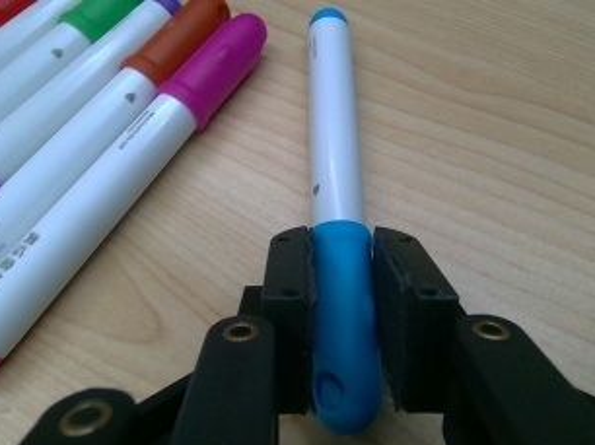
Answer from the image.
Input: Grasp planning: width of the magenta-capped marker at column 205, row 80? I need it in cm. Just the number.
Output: 1.5
